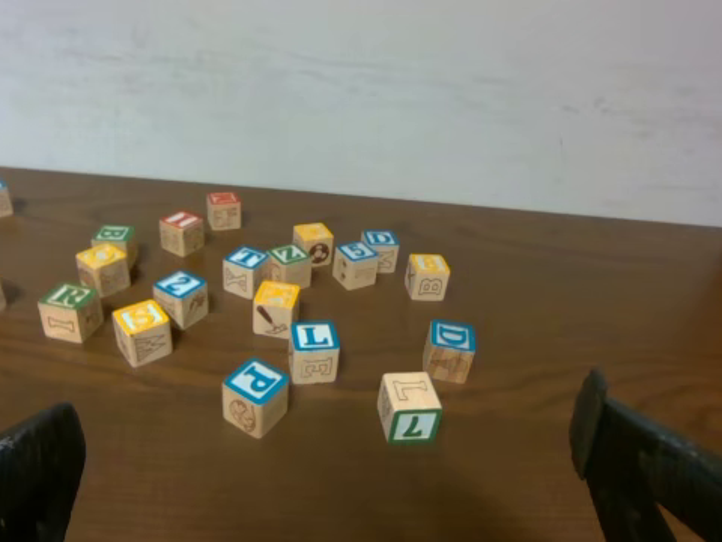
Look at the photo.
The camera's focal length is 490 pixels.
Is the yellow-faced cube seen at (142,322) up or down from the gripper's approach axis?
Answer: down
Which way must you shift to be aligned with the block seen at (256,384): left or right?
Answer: left
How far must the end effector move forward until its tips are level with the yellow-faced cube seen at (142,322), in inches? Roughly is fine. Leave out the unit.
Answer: 8
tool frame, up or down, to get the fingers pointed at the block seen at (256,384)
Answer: down
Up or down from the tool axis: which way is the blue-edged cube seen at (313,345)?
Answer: down
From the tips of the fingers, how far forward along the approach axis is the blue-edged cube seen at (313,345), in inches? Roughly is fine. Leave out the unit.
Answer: 8
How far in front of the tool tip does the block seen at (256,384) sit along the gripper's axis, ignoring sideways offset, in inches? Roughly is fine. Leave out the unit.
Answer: 6
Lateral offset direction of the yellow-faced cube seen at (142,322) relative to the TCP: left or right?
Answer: left
